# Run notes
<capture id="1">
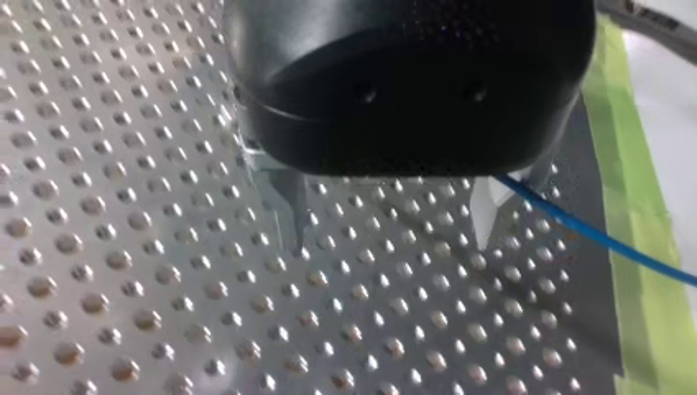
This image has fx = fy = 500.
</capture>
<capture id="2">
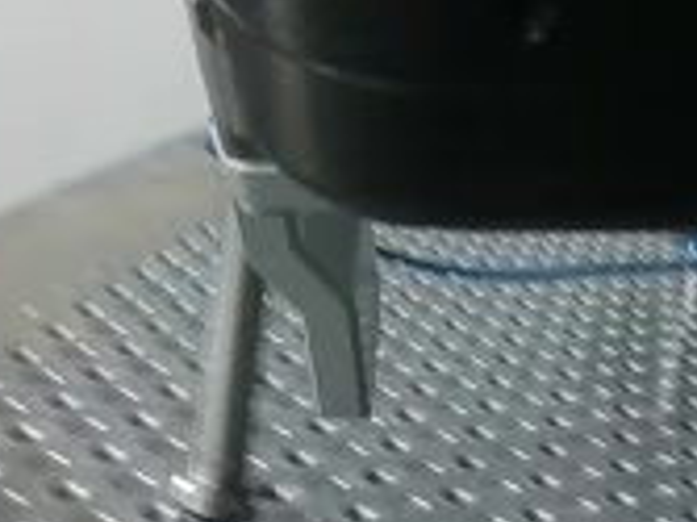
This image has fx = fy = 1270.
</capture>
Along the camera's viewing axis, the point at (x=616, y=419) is 14 inches out.
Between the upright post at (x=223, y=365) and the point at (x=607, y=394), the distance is 6 inches.
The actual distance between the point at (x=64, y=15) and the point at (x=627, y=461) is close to 40 inches.
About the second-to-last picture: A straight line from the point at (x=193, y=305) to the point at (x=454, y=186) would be 6 inches long.
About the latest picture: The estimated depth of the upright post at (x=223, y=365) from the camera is 11 inches.
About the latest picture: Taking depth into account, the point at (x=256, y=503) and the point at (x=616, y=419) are 5 inches apart.
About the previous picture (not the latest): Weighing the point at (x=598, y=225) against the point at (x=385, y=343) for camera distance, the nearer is the point at (x=385, y=343).
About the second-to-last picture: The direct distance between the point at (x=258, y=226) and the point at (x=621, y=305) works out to 8 inches.
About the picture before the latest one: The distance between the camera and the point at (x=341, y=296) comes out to 9 inches.
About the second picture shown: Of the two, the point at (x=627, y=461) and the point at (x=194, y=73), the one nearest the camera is the point at (x=627, y=461).
